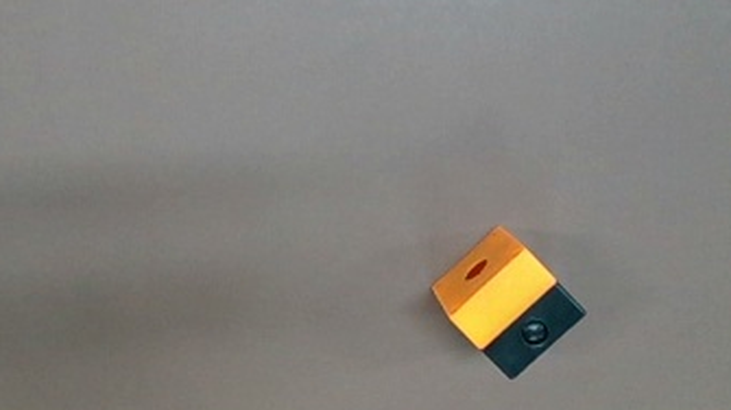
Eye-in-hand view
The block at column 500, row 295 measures 8.6cm across.
